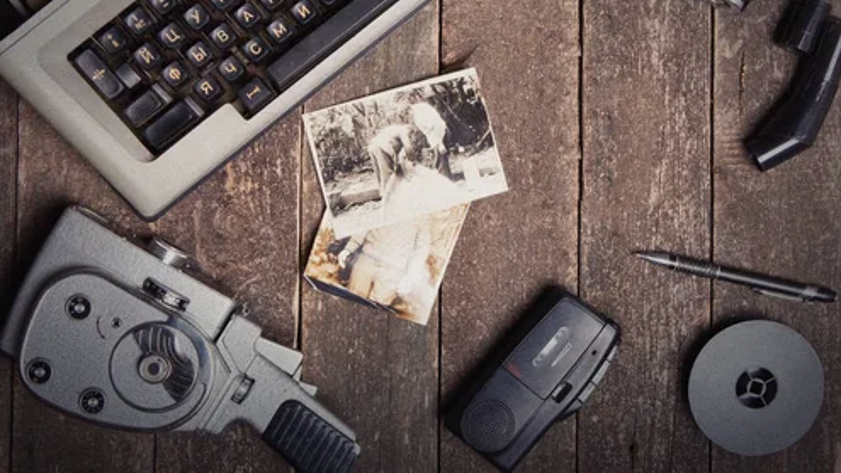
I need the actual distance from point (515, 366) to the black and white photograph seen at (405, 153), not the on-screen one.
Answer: ~160 mm
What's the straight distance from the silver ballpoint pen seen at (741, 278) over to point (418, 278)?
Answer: ~220 mm
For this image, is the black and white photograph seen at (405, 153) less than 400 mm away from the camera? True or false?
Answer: false
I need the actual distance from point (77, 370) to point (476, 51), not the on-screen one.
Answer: ~336 mm
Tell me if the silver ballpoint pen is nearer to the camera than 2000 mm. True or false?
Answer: true
